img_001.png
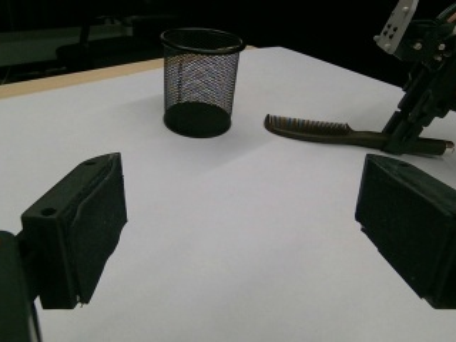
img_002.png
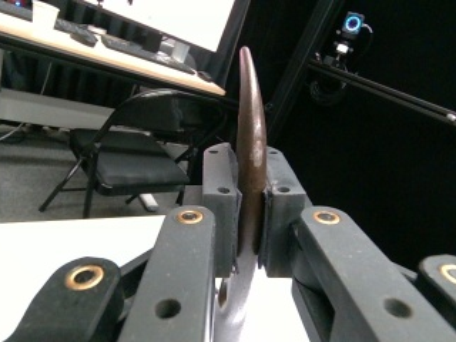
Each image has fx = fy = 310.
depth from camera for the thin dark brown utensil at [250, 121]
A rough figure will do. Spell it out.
Three inches
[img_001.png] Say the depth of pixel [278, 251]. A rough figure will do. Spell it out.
Nine inches
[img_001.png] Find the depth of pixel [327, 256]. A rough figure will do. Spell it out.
Nine inches
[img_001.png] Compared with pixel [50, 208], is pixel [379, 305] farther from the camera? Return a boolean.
True
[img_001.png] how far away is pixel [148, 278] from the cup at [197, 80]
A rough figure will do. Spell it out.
Eight inches
